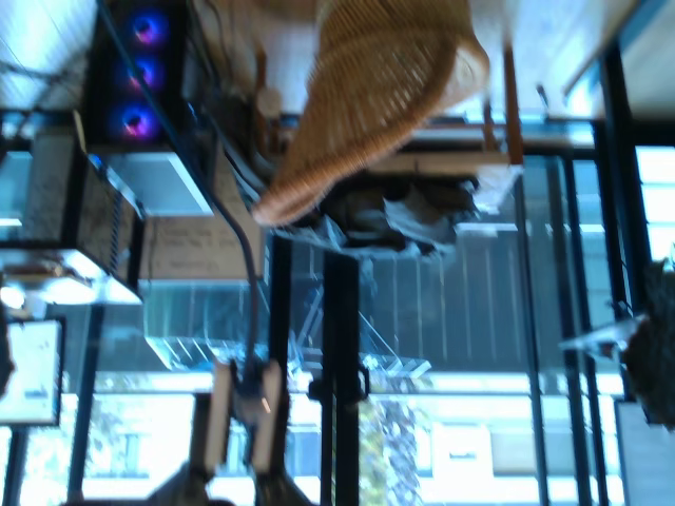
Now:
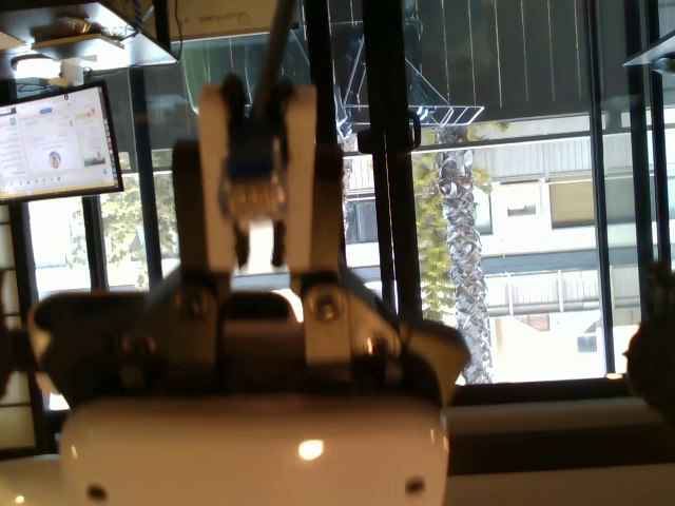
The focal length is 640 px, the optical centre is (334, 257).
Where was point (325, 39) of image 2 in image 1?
[286, 289]
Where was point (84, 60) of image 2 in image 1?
[50, 295]
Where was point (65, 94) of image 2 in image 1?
[23, 326]
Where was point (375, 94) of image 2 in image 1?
[330, 344]
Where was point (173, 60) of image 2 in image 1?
[137, 301]
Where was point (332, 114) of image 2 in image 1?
[285, 356]
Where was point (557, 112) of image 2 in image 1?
[498, 372]
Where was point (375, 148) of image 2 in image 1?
[324, 393]
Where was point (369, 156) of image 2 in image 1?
[319, 404]
